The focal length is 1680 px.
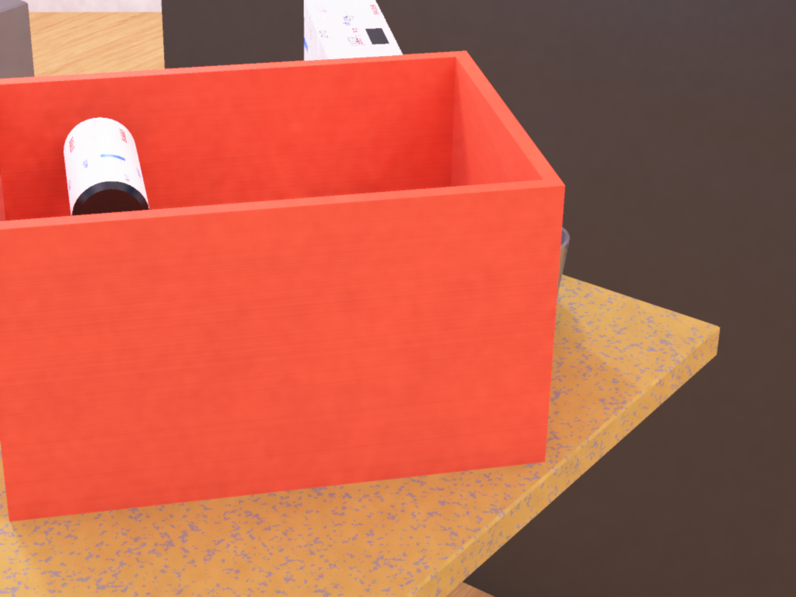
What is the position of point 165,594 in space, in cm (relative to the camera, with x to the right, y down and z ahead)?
(-14.9, 19.0, 107.8)

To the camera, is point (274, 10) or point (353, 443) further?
point (274, 10)

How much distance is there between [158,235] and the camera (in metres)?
1.066

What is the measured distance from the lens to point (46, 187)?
1.301 meters

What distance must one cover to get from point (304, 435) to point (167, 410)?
9.8cm

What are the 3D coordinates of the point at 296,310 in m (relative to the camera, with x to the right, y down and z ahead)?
(-0.067, 0.008, 1.114)

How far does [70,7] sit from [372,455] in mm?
3183

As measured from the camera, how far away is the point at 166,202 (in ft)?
4.360

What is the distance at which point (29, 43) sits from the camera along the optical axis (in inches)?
123.90

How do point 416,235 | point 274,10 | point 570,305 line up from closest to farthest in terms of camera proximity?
point 416,235
point 570,305
point 274,10

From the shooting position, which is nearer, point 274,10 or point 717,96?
point 717,96

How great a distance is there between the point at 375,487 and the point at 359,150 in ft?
0.977

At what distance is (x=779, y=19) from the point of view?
1.632 m

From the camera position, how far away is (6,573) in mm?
1094

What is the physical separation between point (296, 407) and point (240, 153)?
26.2 centimetres

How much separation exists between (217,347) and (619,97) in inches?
31.00

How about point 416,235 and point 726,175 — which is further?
point 726,175

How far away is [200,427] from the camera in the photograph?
1141 mm

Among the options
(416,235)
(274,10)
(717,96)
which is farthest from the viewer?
(274,10)

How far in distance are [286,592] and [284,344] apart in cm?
16.4

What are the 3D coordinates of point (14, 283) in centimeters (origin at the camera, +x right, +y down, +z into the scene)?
(-24.2, -1.0, 106.0)

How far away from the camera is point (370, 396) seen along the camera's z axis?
1.159m

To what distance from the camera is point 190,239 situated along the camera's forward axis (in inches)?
42.21
